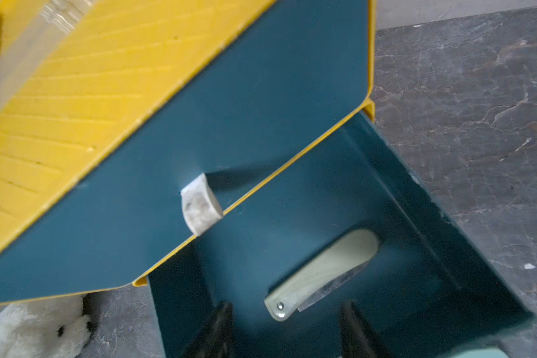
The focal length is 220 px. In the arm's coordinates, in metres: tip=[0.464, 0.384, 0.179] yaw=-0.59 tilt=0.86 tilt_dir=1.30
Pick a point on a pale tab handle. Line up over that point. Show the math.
Pale tab handle: pixel (202, 204)
Where the gripper would land: (326, 293)
Error right in the image ≈ -0.026 m
Error up in the image ≈ 0.038 m
Image right, in the arm's axes = (cos(yaw), sin(yaw)) = (cos(-0.59), sin(-0.59)) = (0.831, -0.556)
Image up, in the arm's axes = (-sin(yaw), cos(yaw)) = (0.556, 0.831)
Move = error right · image right + error up · image up = -0.026 · (0.831, -0.556) + 0.038 · (0.556, 0.831) = (0.000, 0.046) m
New position = tip + move = (0.464, 0.384) + (0.000, 0.046) = (0.464, 0.430) m
Distance to move = √(0.000² + 0.046²) = 0.046 m
Already lined up (within 0.02 m)? 0.046 ≥ 0.02, so no
